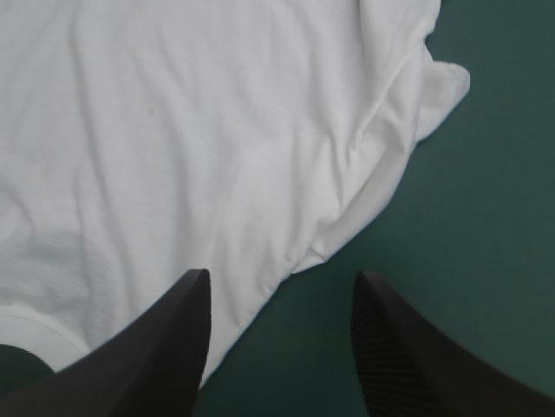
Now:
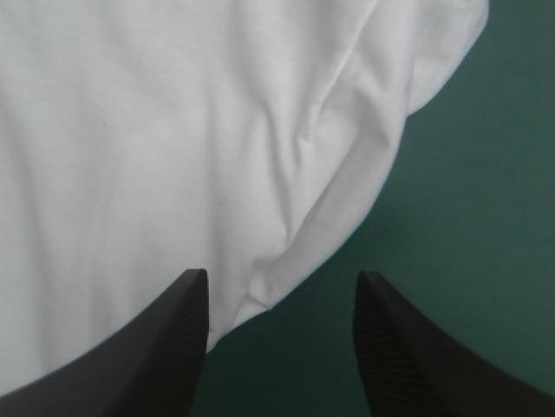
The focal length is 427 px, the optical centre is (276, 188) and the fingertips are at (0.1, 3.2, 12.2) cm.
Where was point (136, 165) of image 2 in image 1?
[249, 166]
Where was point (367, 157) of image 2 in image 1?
[391, 159]
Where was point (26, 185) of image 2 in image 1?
[182, 178]
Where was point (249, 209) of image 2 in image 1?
[316, 191]
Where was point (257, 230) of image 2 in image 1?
[321, 204]
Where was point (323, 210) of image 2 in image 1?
[364, 193]
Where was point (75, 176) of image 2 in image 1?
[212, 173]
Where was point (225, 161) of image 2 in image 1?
[303, 163]
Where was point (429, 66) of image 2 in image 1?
[431, 111]
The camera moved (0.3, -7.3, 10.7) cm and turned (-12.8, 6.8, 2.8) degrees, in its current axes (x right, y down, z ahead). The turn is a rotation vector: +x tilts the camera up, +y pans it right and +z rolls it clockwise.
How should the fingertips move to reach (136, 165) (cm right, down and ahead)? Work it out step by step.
Match in image 1: (249, 166)
Lens distortion: small
With the camera's turn undone = (249, 166) rotated by (12.8, -6.8, -2.8) degrees = (192, 69)
Parallax in y = 69 - 165 = -96 px
Pixels from centre = 69 - 188 = -119 px
Depth = (focal length × move down - pixels from centre × move ahead) / parallax = (427 × (-7.3) - (-119) × 10.7) / (-96) = (-3117.1 - (-1273.3)) / (-96) = -1843.8 / (-96) = 19.2 cm
Right of the camera = (x - centre x) × depth / focal length = (136 - 276) × 19.2 / 427 = -6.3 cm
Down from the camera = (y - centre y) × depth / focal length = (165 - 188) × 19.2 / 427 = -1.0 cm
Offset = (right, down, depth) - fingertips = (-6.3, -1.0, 19.2) - (0.1, 3.2, 12.2) = (-6.4, -4.2, 7.0) cm
Between the fingers? no
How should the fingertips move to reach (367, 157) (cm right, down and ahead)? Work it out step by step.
Match in image 1: (391, 159)
Lens distortion: small
With the camera's turn undone = (391, 159) rotated by (12.8, -6.8, -2.8) degrees = (338, 57)
Parallax in y = 57 - 157 = -100 px
Pixels from centre = 57 - 188 = -131 px
Depth = (focal length × move down - pixels from centre × move ahead) / parallax = (427 × (-7.3) - (-131) × 10.7) / (-100) = (-3117.1 - (-1401.7)) / (-100) = -1715.4 / (-100) = 17.2 cm
Right of the camera = (x - centre x) × depth / focal length = (367 - 276) × 17.2 / 427 = 3.7 cm
Down from the camera = (y - centre y) × depth / focal length = (157 - 188) × 17.2 / 427 = -1.2 cm
Offset = (right, down, depth) - fingertips = (3.7, -1.2, 17.2) - (0.1, 3.2, 12.2) = (3.6, -4.4, 5.0) cm
Between the fingers? no
